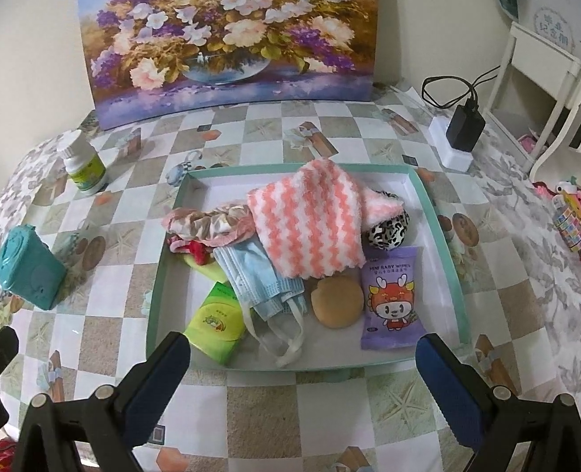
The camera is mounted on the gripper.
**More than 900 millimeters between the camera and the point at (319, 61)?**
no

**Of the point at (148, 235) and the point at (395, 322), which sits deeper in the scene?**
point at (148, 235)

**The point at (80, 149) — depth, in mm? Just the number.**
305

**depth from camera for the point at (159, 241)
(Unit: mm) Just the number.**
307

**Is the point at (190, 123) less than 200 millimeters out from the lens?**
no

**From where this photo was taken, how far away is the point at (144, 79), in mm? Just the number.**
430

